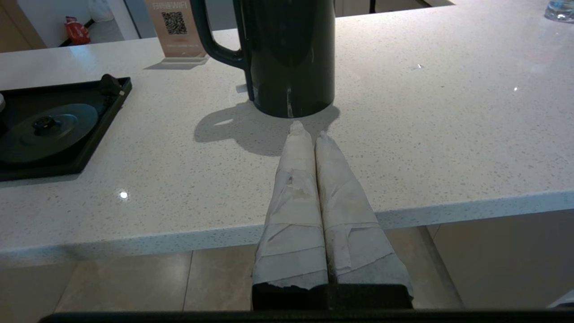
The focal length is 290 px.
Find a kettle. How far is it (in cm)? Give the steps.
Pixel: (291, 58)
Opposite edges: (214, 58), (334, 58)
Span in the image = 334 − 214 = 120 px
Physical span ≈ 17.3 cm
Distance from the camera = focal length × physical span ÷ span in the image = 290 × 17.3 ÷ 120 = 41.8 cm
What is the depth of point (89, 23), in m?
3.469
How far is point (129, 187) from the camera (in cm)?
36.6
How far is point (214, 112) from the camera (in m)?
0.472
